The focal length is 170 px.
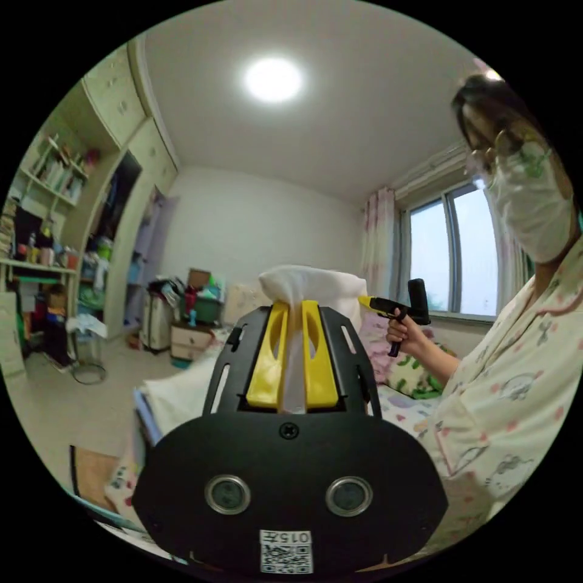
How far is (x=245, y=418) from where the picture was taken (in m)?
0.05

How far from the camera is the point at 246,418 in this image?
4.9 centimetres
